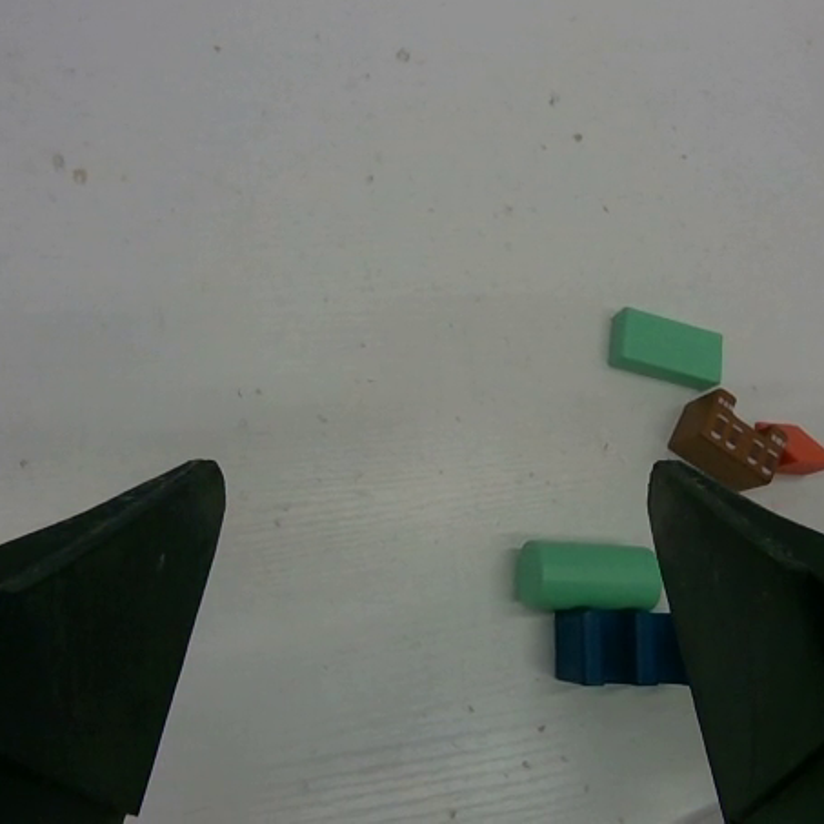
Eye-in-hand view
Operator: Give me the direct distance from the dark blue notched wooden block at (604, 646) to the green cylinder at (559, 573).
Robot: 3.6 cm.
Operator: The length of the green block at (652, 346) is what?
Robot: 6.2 cm.
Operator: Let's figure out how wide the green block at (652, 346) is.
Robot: 3.1 cm.
